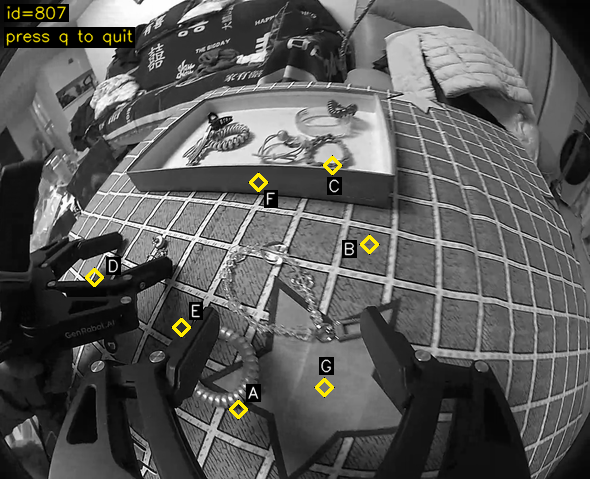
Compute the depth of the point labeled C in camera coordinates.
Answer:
Around 0.201 metres
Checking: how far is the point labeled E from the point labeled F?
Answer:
Around 0.133 metres
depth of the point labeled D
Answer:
Around 0.179 metres
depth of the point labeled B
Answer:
Around 0.161 metres
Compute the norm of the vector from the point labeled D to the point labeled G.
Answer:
Around 0.247 metres
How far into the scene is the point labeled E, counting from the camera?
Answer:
Around 0.143 metres
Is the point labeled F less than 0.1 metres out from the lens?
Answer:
Nope
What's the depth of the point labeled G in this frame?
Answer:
Around 0.114 metres
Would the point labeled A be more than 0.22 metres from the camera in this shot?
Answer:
Nope
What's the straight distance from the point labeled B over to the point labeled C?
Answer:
Around 0.088 metres
